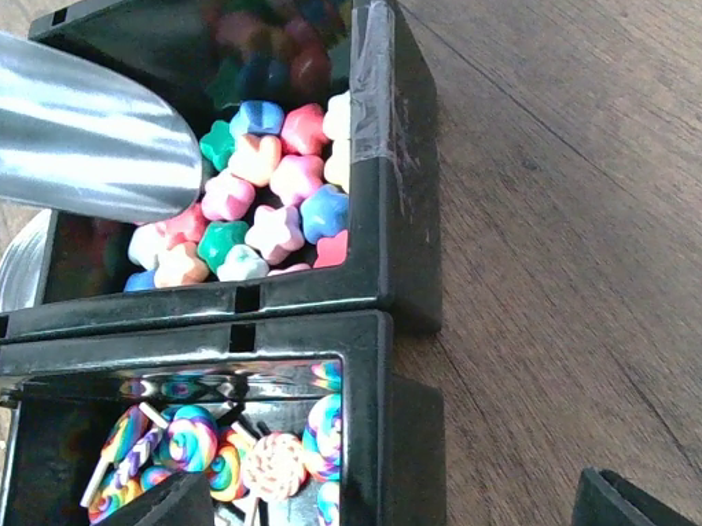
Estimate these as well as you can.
Which way, right or left, should you tell someone standing behind the camera and facing the same way to turn so the scoop near 48,129 is straight ahead?
left
With the camera's rightward direction counted as positive, is the sideways correction the gripper needs to line up with the scoop near 48,129 negative or positive?
negative
